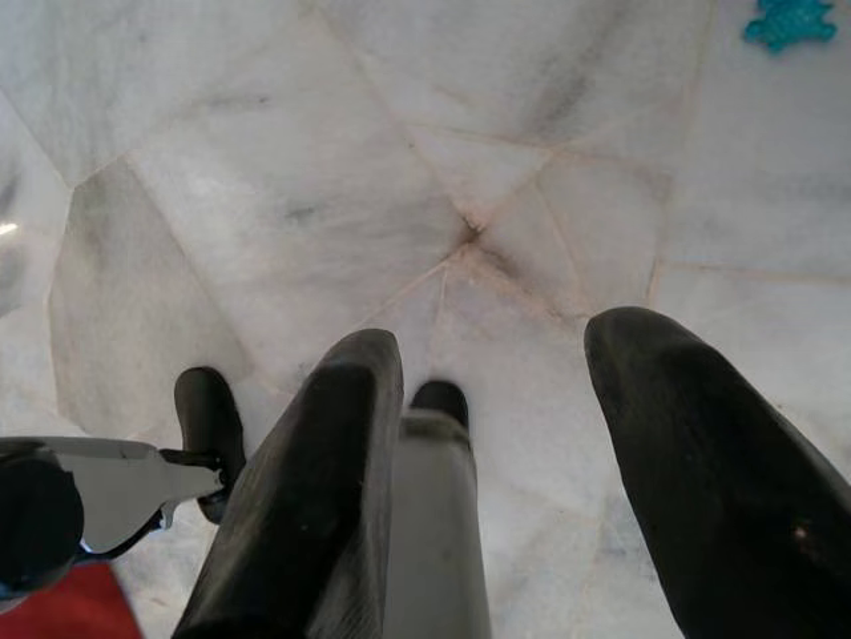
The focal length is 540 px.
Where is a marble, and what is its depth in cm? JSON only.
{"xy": [326, 216], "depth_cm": 68.1}
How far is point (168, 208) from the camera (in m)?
0.703
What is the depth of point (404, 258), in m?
0.669
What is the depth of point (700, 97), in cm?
63.7
